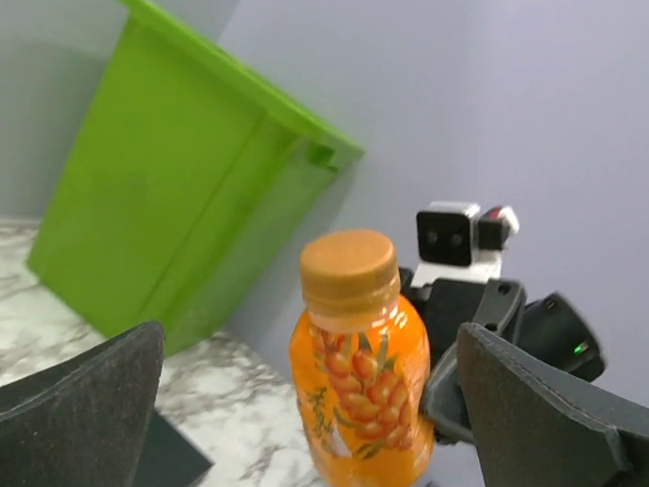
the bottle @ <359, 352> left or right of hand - right
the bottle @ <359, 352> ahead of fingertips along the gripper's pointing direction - 1.9 centimetres
